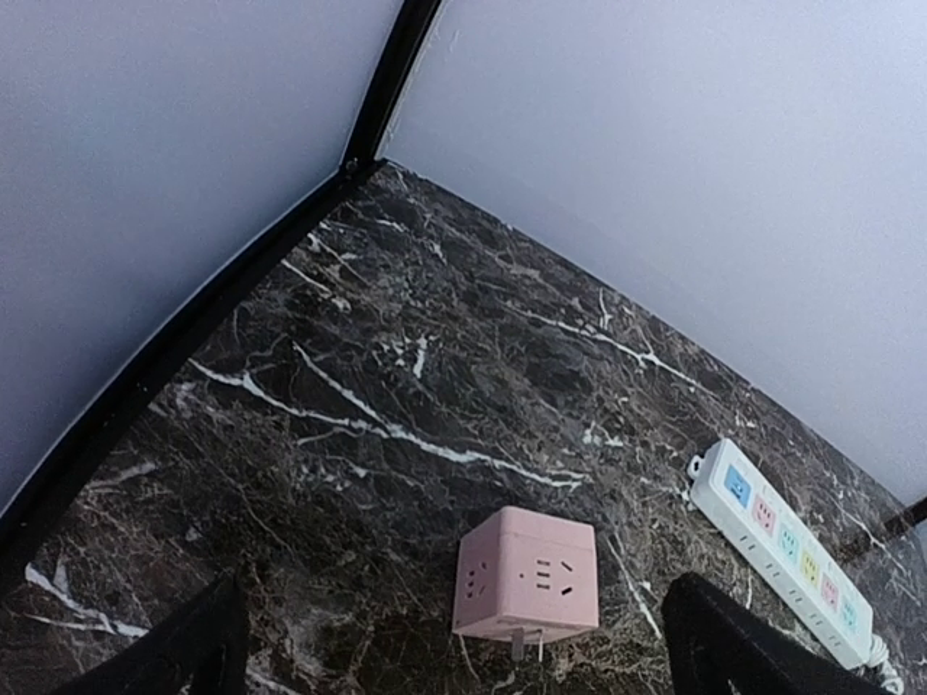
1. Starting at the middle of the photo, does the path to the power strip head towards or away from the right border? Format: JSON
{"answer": "towards"}
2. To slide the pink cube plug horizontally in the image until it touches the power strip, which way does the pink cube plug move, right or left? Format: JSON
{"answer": "right"}
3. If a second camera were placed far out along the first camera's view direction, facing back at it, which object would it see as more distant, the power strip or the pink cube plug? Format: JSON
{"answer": "the pink cube plug"}
